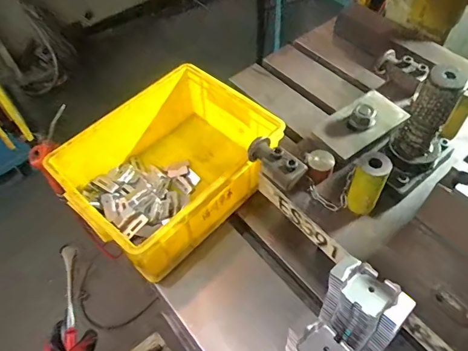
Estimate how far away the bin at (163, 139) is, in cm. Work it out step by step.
Edges: (92, 230), (239, 92)
Actual size ≈ 36.5 cm
Size in pixels = sqrt((239 - 92)^2 + (230 - 92)^2) = 202 px
Focal length ≈ 390 px
Depth = focal length * actual size / size in pixels = 390 * 36.5 / 202 = 70.5 cm
